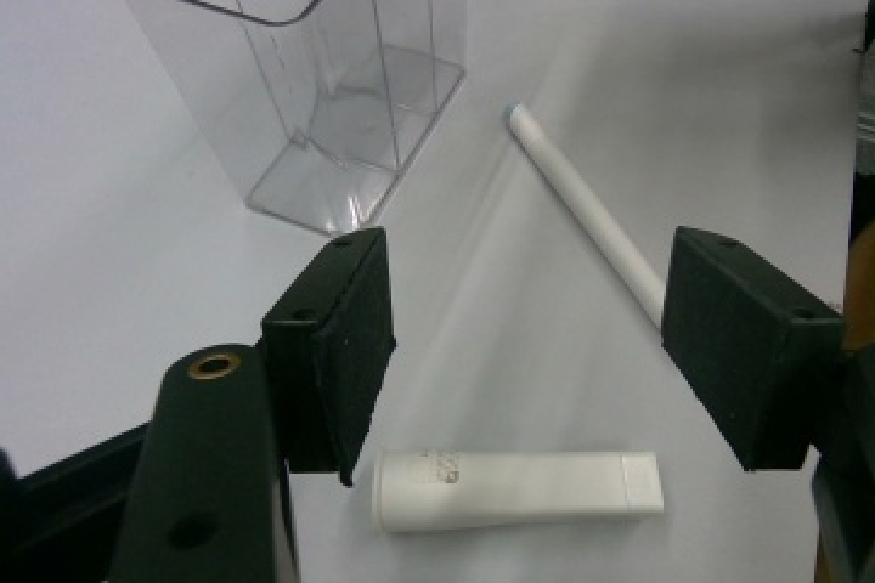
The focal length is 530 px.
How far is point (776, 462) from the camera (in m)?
0.083
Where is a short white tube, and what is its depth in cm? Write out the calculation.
Location: (441, 491)
Opposite edges: (375, 491), (659, 491)
Size in the image = 659 - 375 = 284 px
True size ≈ 8.7 cm
Depth = focal length · true size / size in the image = 530 · 8.7 / 284 = 16.2 cm
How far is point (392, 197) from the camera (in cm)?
24.1
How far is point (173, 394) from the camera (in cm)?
6.8
